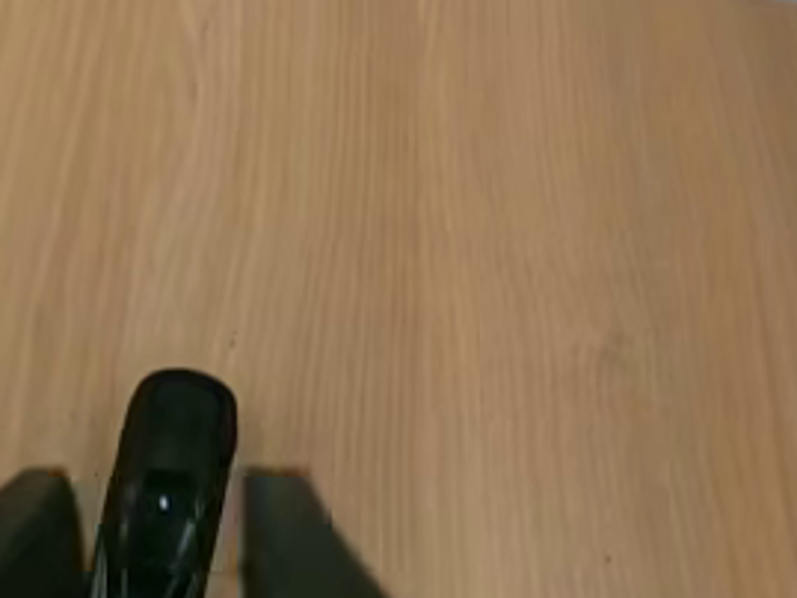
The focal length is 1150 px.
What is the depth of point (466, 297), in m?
0.336
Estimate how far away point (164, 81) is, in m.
0.355
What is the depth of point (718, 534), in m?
0.313
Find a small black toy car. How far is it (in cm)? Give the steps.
Pixel: (155, 540)
Opposite edges: (104, 502), (217, 525)
Apparent span = sqrt((217 - 104)^2 + (525 - 502)^2) = 115 px
Real span ≈ 2.7 cm
Distance = focal length * real span / apparent span = 1150 * 2.7 / 115 = 27.0 cm
